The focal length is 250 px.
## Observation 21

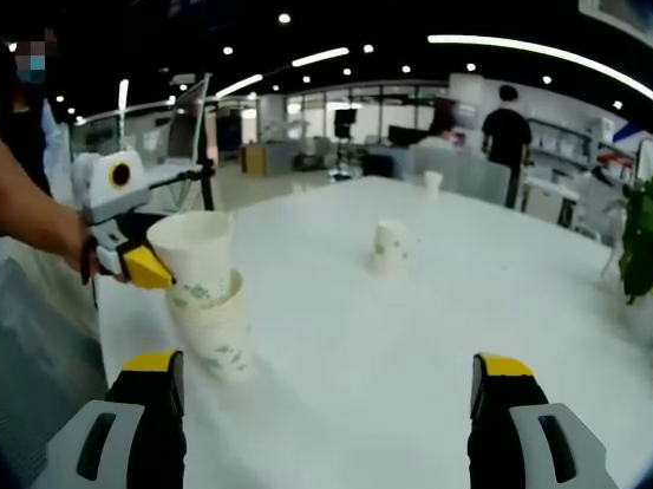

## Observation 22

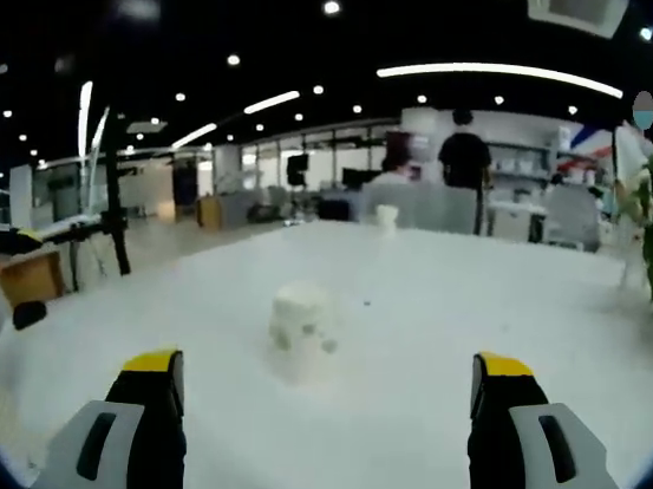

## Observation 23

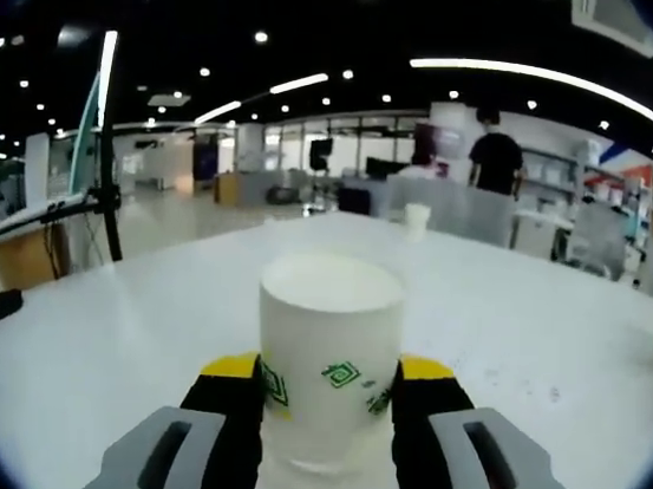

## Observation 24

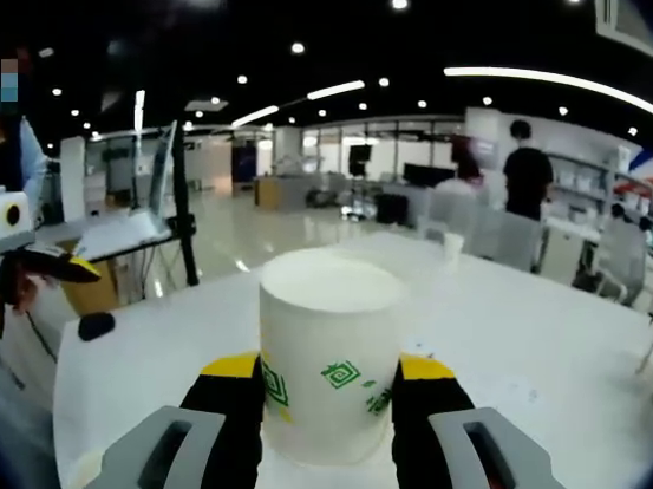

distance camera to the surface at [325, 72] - 3.7 m
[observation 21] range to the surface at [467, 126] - 2.4 m
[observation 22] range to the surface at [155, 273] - 0.5 m
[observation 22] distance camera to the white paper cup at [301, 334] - 0.2 m
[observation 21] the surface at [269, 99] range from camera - 5.6 m
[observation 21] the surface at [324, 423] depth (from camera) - 0.2 m
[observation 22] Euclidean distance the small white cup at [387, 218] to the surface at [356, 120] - 5.5 m
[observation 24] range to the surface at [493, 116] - 3.6 m
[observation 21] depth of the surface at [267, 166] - 5.1 m
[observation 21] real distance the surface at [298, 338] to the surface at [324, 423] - 0.1 m
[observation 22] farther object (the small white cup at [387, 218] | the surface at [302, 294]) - The small white cup at [387, 218]
